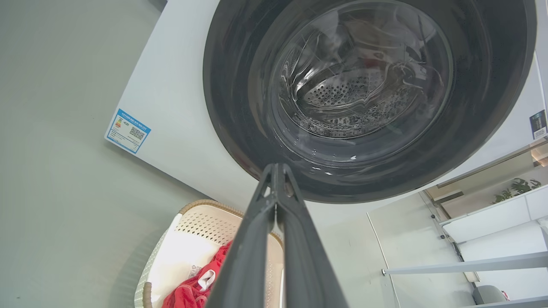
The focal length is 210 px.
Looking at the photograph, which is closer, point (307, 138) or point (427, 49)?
point (427, 49)

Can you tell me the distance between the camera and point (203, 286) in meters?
0.423

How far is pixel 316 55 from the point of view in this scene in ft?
1.154

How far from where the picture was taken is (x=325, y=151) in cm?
47.2

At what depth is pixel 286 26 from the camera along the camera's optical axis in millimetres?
300

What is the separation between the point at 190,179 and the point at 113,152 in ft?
0.623

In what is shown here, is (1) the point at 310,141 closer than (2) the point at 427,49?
No

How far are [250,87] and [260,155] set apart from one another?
15.0 cm

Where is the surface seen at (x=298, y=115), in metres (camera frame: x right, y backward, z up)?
(0.049, -0.428, 0.097)

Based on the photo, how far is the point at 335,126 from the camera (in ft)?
1.479

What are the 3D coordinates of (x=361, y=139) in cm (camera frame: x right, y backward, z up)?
(19.0, -45.7, 5.0)

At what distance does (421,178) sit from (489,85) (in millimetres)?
201

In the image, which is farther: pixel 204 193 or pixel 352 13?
pixel 204 193

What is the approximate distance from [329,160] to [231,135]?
0.223 meters

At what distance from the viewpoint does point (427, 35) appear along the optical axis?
0.999 feet

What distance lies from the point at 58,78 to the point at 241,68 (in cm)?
47.3

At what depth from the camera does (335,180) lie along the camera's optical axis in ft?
1.592

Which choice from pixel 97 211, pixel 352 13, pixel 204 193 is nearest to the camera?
pixel 352 13

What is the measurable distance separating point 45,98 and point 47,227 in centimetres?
28.5

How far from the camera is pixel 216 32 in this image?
0.293 m

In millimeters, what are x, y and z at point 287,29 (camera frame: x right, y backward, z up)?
(18, -304, 196)

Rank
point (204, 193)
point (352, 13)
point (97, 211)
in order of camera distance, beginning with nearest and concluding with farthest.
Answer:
1. point (352, 13)
2. point (97, 211)
3. point (204, 193)

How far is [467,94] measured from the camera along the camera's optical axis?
328mm
